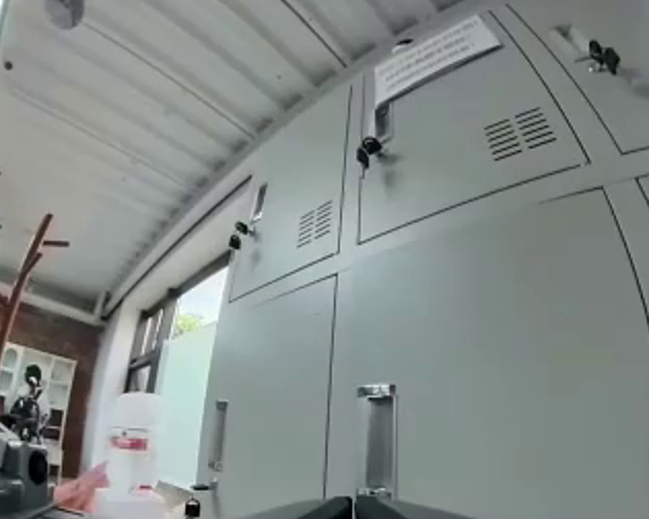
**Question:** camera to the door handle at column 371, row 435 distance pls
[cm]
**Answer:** around 25.0 cm

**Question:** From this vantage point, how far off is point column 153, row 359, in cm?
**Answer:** around 289.1 cm

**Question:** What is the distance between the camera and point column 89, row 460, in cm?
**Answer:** around 263.2 cm

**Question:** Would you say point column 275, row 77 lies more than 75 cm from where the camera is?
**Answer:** yes

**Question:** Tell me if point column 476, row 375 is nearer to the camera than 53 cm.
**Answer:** yes

